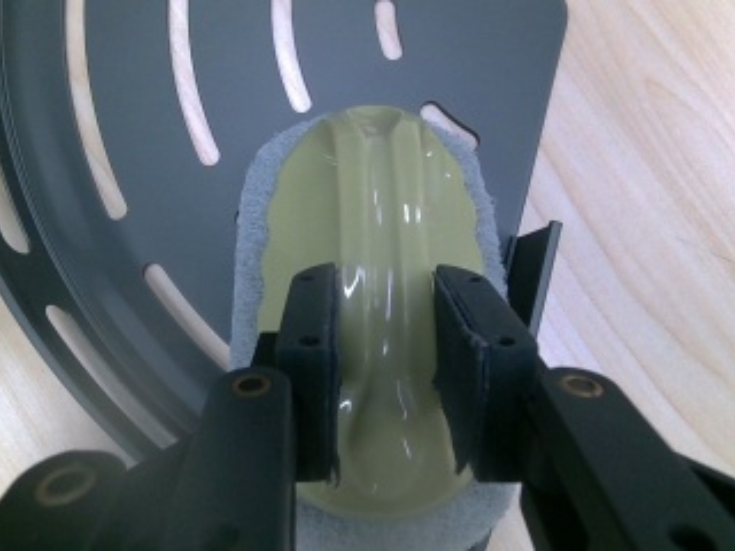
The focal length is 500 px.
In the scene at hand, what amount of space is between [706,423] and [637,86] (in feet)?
0.436

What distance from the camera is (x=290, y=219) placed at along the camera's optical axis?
12.1 centimetres

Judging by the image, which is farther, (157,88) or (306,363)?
(157,88)

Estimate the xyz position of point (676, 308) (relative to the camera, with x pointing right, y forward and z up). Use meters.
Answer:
(0.119, 0.197, -0.013)

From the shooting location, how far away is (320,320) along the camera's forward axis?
0.270ft

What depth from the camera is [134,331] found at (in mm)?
181

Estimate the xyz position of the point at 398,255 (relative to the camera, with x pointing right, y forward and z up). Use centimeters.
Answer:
(0.6, 10.1, 0.4)

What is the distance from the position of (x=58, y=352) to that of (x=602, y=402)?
149mm

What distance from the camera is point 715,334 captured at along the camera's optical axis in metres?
0.198

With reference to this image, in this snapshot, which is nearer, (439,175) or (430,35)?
(439,175)

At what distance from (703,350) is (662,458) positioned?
0.554 ft

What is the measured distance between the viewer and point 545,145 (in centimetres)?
19.7

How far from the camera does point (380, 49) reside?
19.4 cm

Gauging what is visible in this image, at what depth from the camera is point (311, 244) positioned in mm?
114

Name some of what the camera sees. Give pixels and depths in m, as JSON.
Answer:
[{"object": "slotted dark metal tray", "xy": [86, 173], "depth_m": 0.182}]

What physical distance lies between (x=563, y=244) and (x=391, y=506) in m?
0.135

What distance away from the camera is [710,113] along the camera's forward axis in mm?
201
